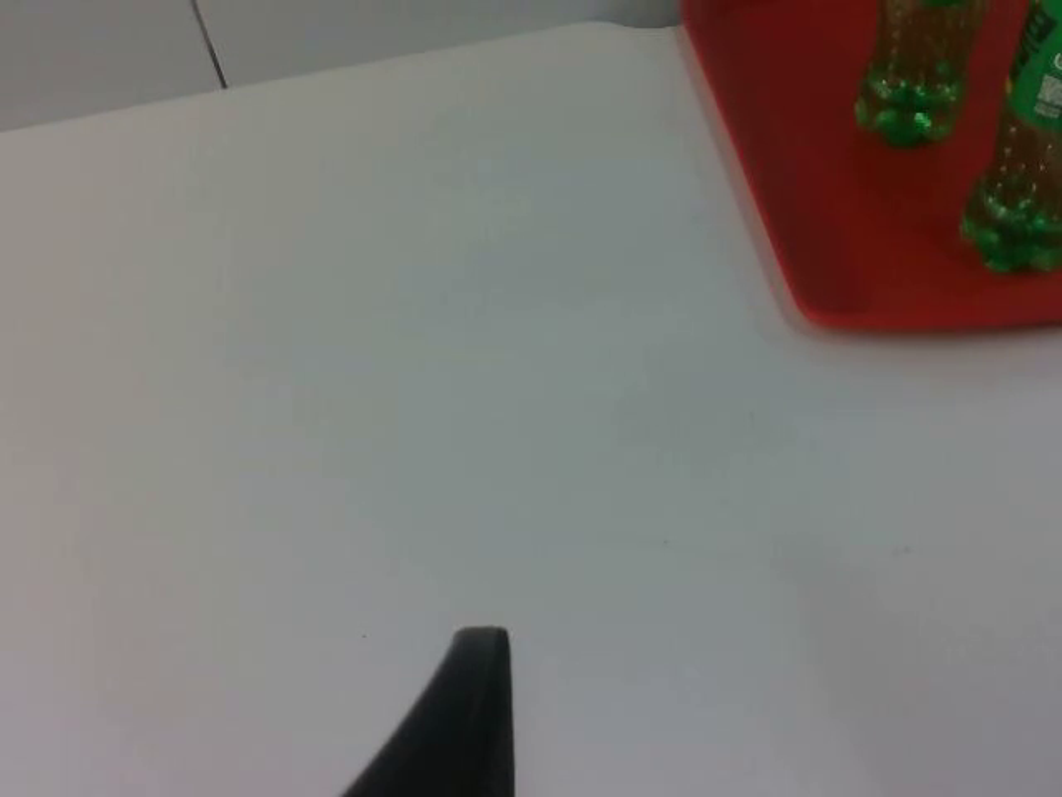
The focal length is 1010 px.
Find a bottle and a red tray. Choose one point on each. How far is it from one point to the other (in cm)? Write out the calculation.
Bottle: pixel (913, 87), depth: about 58.9 cm
Red tray: pixel (860, 215), depth: about 57.9 cm
Offset across the image: about 8.2 cm
Depth offset = 58.9 - 57.9 = 1.0 cm
Straight-line distance = sqrt(offset across the image^2 + depth offset^2) = sqrt(8.2^2 + 1.0^2) = 8.3 cm
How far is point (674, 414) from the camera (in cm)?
50.0
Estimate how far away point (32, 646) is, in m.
0.442
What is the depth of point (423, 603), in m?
0.442
